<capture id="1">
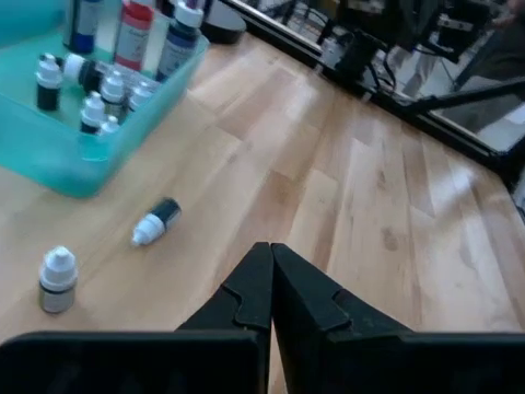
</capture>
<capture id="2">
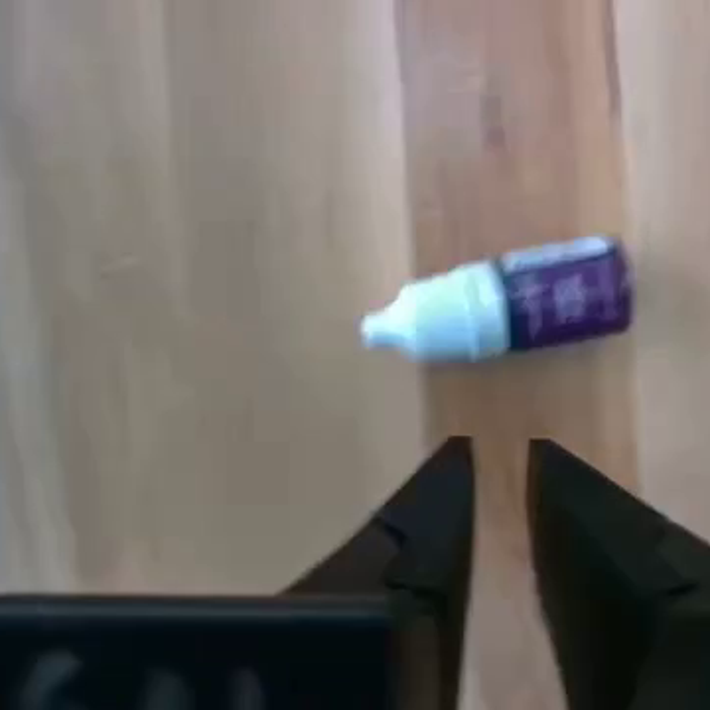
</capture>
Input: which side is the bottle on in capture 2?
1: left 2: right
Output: 2
